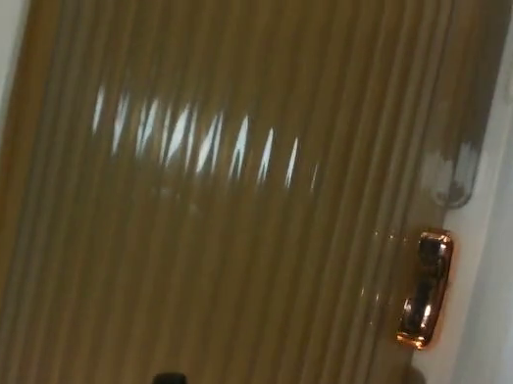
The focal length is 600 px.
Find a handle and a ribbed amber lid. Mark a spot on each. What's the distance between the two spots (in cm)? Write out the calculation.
Handle: pixel (425, 288), depth ≈ 22.2 cm
Ribbed amber lid: pixel (209, 244), depth ≈ 22.5 cm
Offset across the image ≈ 8.1 cm
Depth offset = 22.5 − 22.2 = 0.3 cm
Distance = √(offset across the image² + depth offset²) = √(8.1² + 0.3²) = 8.1 cm
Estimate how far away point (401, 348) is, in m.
0.227
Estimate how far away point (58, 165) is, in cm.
22.6
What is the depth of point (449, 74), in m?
0.222
